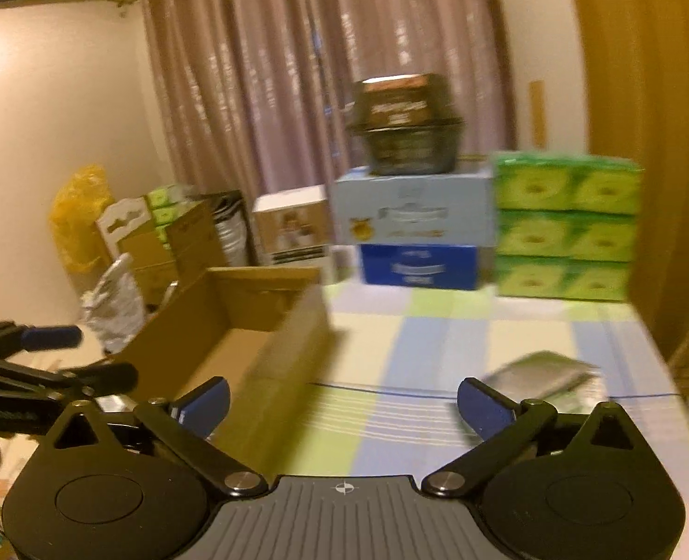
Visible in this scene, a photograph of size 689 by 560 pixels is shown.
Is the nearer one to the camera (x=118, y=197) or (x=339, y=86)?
(x=339, y=86)

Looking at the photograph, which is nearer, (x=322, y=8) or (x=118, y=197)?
(x=322, y=8)

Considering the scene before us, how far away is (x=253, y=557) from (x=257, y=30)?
182.2 centimetres

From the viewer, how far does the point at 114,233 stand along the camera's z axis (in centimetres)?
125.1

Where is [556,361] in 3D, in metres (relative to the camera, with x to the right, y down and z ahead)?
(0.259, 0.097, 0.363)

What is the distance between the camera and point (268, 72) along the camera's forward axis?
1415mm

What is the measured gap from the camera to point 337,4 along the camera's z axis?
3.898 feet

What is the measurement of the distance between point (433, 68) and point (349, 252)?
0.991 meters

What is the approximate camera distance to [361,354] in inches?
20.26

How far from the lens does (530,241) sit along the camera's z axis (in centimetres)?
51.5

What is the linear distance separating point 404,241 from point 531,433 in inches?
22.07

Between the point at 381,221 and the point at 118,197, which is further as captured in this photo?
the point at 118,197

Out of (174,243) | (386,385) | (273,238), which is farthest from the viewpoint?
(174,243)

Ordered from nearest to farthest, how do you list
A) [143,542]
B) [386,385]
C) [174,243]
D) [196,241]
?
[143,542] < [386,385] < [174,243] < [196,241]

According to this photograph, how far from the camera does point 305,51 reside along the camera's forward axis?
131.8 cm

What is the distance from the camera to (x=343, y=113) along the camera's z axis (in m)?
1.422

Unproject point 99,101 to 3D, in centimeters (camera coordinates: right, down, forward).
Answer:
(-128.1, -95.6, 131.9)

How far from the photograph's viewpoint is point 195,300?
528mm

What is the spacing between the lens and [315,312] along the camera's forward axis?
0.487 metres

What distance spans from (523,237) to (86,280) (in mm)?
1714

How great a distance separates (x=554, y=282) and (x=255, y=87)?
1527mm

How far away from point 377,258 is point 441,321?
0.174 metres

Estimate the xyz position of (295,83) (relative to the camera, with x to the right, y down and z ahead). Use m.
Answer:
(-0.219, -0.899, 1.401)
